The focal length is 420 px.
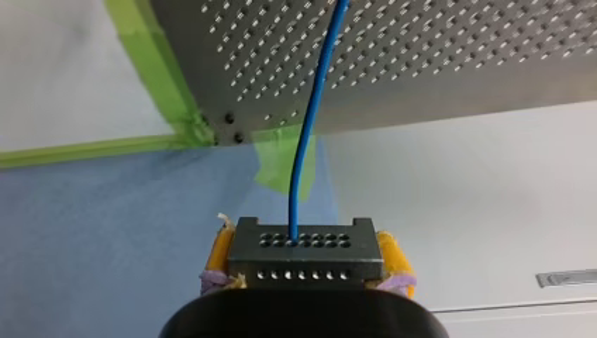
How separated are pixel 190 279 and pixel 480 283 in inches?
20.97

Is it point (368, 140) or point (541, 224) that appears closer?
point (368, 140)

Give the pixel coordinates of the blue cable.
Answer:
(310, 120)

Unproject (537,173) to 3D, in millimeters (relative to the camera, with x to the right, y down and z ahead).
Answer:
(400, -12, 720)

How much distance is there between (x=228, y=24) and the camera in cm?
38.2

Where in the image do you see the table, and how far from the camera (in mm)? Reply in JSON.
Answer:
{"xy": [437, 57], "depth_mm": 405}

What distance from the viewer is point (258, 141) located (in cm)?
49.4

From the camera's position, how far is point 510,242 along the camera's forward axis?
2.733 feet

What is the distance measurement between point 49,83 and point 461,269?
0.739 m

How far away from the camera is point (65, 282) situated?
2.199 feet

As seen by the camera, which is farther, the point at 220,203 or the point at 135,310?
the point at 135,310

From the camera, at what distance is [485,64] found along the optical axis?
0.411 m

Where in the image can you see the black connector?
[303, 242]

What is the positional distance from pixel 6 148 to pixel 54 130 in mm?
82

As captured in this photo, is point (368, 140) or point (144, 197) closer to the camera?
point (144, 197)

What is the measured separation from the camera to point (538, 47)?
400 millimetres

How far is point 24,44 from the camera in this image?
40.4cm

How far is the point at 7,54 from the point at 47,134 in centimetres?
10.7

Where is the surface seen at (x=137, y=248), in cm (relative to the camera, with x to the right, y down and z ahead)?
(-24.9, 10.3, 65.0)

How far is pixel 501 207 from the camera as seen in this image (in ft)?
2.551
